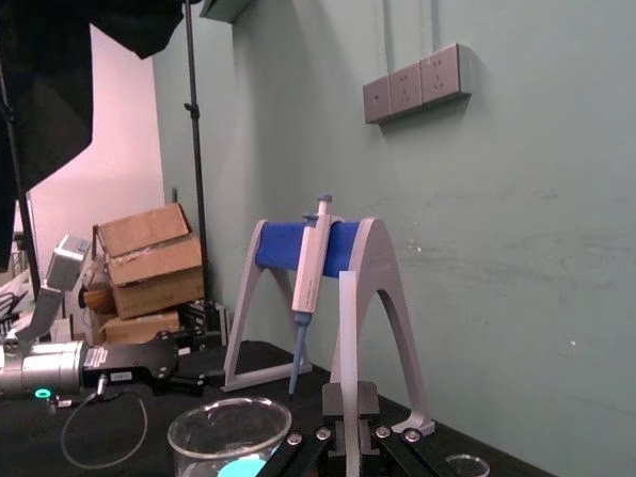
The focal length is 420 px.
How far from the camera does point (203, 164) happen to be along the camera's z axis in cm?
194.1

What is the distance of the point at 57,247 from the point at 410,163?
69.3cm

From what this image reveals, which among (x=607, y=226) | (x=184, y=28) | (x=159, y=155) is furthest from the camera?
(x=159, y=155)

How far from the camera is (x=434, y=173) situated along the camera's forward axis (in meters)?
0.85

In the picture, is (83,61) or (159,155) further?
(159,155)

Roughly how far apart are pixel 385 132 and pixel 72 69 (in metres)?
0.96

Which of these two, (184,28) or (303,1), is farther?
(184,28)

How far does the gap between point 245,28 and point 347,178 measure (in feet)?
2.57

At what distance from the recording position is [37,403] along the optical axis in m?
0.66

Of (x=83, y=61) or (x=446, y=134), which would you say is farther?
(x=83, y=61)

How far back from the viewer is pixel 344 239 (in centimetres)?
50.6

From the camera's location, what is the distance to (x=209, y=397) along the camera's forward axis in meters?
0.65

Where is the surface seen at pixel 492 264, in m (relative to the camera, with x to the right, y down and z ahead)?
(0.315, 0.046, 0.752)

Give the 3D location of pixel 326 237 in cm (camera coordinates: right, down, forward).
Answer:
(1.0, -0.1, 51.1)

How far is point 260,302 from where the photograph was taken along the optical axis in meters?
1.61

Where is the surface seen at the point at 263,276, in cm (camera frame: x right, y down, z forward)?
(-20.6, 14.4, 157.8)

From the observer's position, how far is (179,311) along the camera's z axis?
1932 mm

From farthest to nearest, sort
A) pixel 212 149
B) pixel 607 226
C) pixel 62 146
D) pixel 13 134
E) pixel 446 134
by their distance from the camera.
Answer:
pixel 212 149, pixel 62 146, pixel 13 134, pixel 446 134, pixel 607 226

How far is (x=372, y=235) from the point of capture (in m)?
0.46

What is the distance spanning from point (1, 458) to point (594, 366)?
81.3 cm

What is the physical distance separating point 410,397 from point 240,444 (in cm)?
24.4

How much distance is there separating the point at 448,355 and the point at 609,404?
293 millimetres

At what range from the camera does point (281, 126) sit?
1.33 meters
